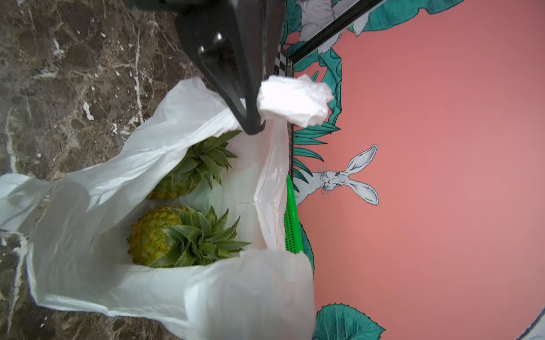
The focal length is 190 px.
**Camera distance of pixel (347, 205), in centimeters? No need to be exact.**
About 59 centimeters

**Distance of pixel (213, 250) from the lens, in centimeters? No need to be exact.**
About 23 centimeters

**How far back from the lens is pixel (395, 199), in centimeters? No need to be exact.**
About 51 centimeters

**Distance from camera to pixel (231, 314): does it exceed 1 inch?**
Yep

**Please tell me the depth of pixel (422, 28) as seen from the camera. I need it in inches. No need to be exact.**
About 21 inches

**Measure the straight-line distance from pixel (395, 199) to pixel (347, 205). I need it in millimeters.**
About 132 millimeters

